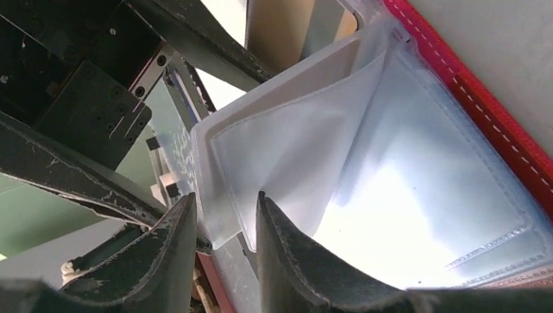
(1) distance from camera to the spot at pixel <330, 61>? Measure in cm.
Solution: 12.6 cm
(2) In this image, which is closer: the spot at pixel <139, 250> or the spot at pixel <20, 8>?
Solution: the spot at pixel <139, 250>
(3) Quick sanity check: the spot at pixel <33, 238> more than 90 cm out from the camera?
Solution: yep
